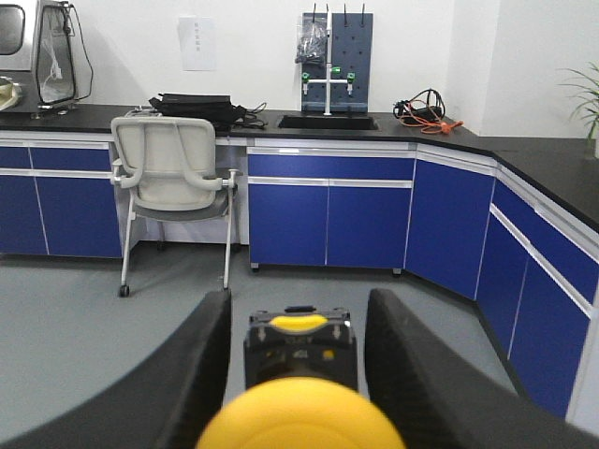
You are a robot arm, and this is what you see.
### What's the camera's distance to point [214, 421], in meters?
I'd say 0.100 meters.

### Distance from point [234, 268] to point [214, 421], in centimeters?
roughly 242.7 centimeters

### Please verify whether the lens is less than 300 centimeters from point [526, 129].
Yep

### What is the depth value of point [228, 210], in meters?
Depth: 2.270 meters.

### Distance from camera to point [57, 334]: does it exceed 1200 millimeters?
Yep

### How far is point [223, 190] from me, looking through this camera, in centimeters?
222.0 centimeters, roughly.

